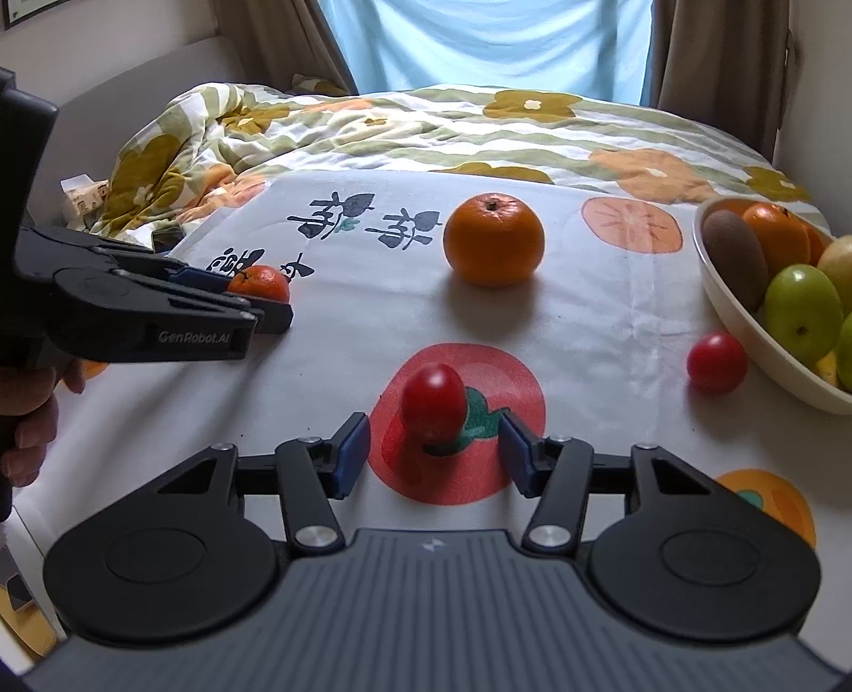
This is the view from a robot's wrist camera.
Estimate the large orange at pixel (x=493, y=239)'s real width, not how big it looks in the image. (Unit: centimetres) Answer: 5.8 centimetres.
How far off is the red cherry tomato at pixel (x=433, y=402) from whoever took this picture? (Unit: centimetres) Answer: 15.4 centimetres.
Please compare the kiwi at pixel (x=734, y=258) and the cream fruit bowl at pixel (x=746, y=324) and say which is nearer to the camera. Answer: The cream fruit bowl.
The large orange at pixel (x=493, y=239) is how far from the camera? (Unit: centimetres) Answer: 20.7 centimetres.
Please give distance of the cream fruit bowl at pixel (x=746, y=324) from the large orange at pixel (x=493, y=239). (Unit: centimetres) Answer: 14.2 centimetres.
